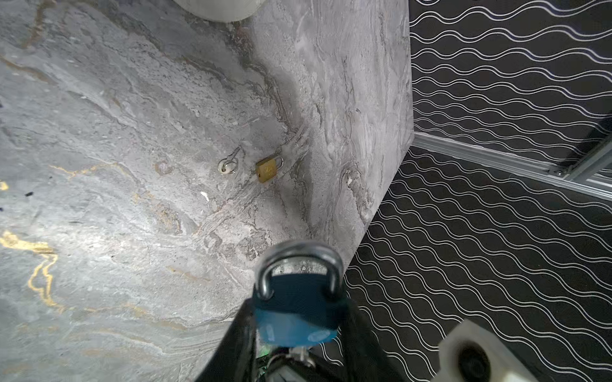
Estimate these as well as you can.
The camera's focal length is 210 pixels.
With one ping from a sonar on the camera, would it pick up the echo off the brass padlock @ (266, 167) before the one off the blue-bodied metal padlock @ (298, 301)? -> no
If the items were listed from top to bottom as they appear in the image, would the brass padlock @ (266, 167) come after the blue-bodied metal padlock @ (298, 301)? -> no
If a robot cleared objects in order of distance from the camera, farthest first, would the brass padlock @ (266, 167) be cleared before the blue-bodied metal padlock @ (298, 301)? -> yes
